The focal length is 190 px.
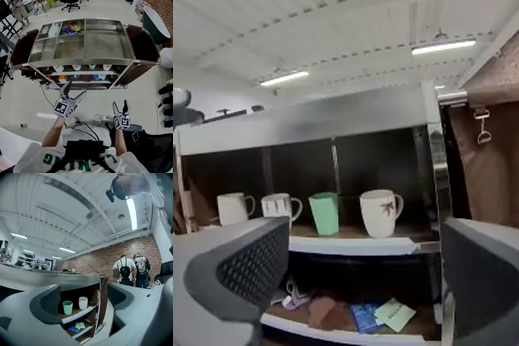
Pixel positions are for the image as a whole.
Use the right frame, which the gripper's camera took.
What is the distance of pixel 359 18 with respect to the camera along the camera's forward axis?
2.43m

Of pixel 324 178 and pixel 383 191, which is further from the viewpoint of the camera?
pixel 324 178

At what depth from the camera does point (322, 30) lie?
269.4 centimetres

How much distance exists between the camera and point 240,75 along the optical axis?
3.96 meters

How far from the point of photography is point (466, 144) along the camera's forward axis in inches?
12.98

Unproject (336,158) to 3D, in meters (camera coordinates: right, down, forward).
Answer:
(-0.042, -0.062, 0.843)

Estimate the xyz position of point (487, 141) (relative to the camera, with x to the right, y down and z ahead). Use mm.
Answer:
(269, -48, 316)

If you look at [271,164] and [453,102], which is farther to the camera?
[271,164]

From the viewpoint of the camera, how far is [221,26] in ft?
7.04

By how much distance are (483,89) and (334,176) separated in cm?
67.7

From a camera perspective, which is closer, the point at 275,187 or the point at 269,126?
the point at 269,126

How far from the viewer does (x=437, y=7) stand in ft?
6.92

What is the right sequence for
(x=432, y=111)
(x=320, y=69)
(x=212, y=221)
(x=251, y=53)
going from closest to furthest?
(x=432, y=111)
(x=212, y=221)
(x=251, y=53)
(x=320, y=69)

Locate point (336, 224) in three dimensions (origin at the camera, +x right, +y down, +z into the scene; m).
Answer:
(-0.024, 0.125, 0.492)

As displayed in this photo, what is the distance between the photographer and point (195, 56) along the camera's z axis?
9.247ft

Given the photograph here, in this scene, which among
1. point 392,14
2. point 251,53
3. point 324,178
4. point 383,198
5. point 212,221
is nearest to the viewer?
point 383,198

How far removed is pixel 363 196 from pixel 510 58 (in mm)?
4182

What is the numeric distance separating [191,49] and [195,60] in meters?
0.41

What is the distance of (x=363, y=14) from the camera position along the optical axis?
92.07 inches

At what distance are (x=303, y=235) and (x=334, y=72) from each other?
501.5cm

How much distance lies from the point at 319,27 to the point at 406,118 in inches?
127.81

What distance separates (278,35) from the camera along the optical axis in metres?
2.45

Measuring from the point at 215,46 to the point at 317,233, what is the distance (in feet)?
12.76
